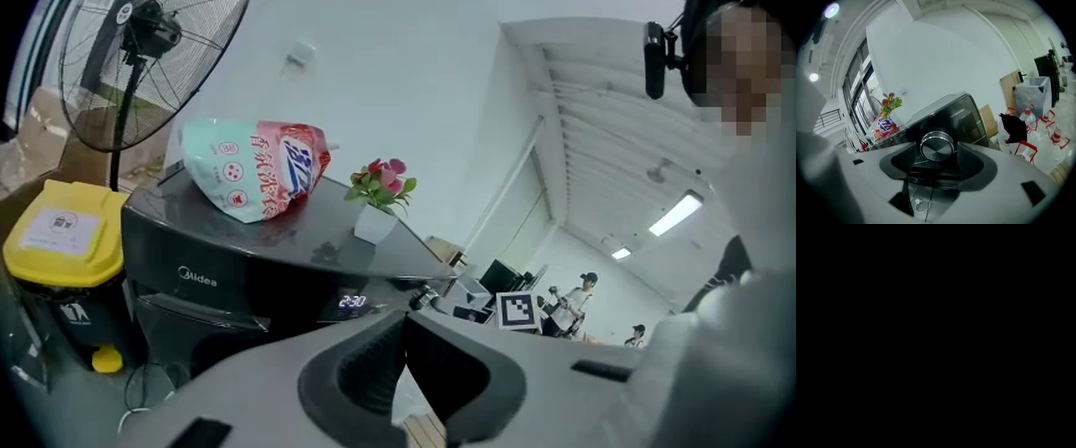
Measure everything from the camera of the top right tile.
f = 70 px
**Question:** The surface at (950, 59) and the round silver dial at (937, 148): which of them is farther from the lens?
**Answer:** the surface at (950, 59)

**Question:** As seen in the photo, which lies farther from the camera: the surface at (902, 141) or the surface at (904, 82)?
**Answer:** the surface at (904, 82)

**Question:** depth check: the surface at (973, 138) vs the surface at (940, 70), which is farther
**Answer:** the surface at (940, 70)

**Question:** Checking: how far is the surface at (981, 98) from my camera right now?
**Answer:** 0.800 m

